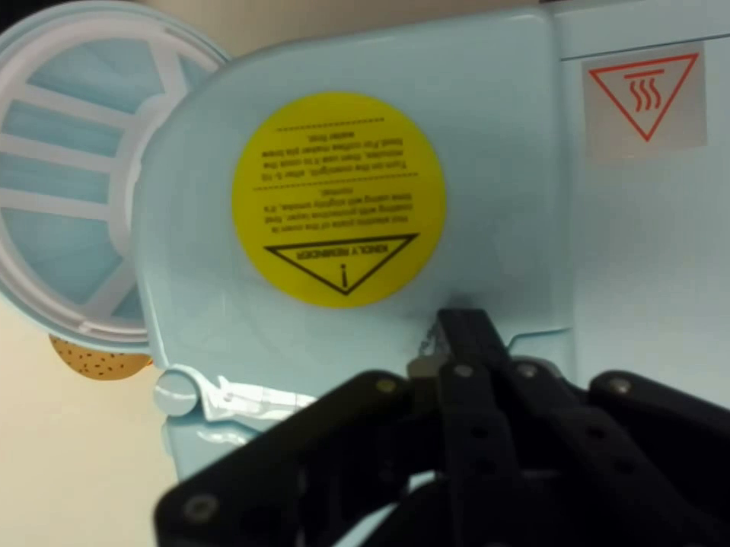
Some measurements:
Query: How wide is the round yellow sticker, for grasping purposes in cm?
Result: about 6.4 cm
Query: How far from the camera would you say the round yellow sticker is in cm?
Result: about 16.7 cm
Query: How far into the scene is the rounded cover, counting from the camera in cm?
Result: about 16.6 cm
